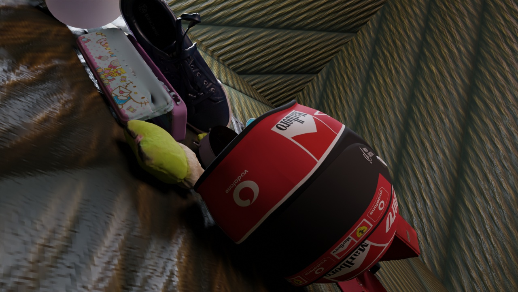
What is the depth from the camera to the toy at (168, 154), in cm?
44.5
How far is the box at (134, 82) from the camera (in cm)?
55.1
